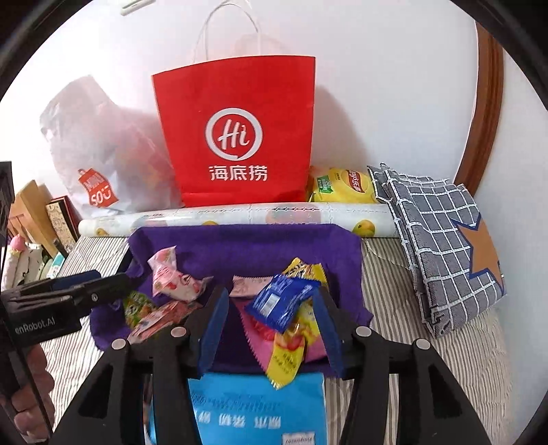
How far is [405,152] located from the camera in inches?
15.23

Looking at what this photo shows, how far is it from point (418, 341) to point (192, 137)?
0.34m

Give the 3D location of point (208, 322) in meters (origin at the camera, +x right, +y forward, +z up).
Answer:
(-0.026, 0.082, -0.036)

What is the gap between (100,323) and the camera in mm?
191

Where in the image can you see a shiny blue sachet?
[279, 303]

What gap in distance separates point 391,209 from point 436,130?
27.2 cm

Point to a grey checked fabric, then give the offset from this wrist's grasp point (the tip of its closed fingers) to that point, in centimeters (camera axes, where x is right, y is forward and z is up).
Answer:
(442, 246), offset (28.7, 13.7, 2.1)

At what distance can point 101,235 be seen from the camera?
1.096 feet

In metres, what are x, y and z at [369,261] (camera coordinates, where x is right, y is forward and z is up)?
(0.157, 0.310, -0.037)

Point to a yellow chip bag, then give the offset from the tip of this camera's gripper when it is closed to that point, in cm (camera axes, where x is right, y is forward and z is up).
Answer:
(343,187), offset (13.5, 24.3, 13.2)

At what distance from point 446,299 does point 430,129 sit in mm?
380

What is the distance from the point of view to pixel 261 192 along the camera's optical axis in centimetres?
34.3

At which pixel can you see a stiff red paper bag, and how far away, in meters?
(240, 134), 0.274 meters

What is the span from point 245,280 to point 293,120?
8.58 inches

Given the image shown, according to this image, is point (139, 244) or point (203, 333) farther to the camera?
point (139, 244)

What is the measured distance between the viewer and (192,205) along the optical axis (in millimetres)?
369

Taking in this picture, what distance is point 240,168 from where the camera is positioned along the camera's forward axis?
31.5cm

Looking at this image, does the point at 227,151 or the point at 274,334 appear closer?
the point at 274,334

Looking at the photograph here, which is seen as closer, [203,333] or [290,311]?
[203,333]

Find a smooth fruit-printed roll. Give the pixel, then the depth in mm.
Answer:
[240, 216], 316 mm

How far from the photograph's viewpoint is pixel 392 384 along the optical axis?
0.17 meters

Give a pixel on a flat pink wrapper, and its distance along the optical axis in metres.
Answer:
(260,342), 0.178 metres

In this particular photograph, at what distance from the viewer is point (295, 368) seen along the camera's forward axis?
0.15m
